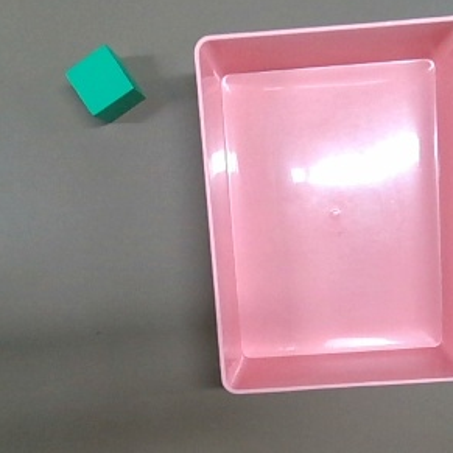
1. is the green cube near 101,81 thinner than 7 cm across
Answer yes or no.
yes
